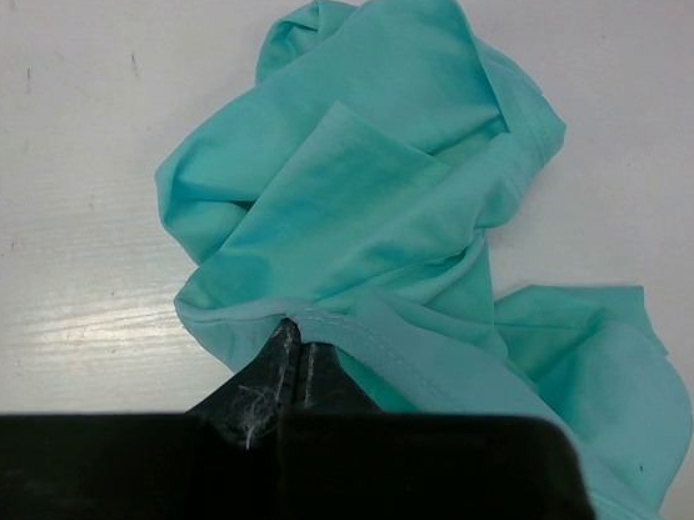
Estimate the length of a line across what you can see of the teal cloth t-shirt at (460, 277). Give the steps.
Physical size ~ 29.4 cm
Edge pixels: (237, 99), (683, 455)
Size in the image = sqrt((683 - 237)**2 + (455 - 99)**2) = 571 px
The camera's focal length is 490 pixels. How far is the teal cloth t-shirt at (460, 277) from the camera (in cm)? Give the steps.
Distance from the camera = focal length * physical size / size in the image = 490 * 29.4 / 571 = 25.2 cm
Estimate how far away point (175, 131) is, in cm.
30.8
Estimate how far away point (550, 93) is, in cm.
33.8
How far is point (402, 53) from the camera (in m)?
0.257
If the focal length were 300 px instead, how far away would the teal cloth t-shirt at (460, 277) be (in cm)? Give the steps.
Distance from the camera = focal length * physical size / size in the image = 300 * 29.4 / 571 = 15.4 cm
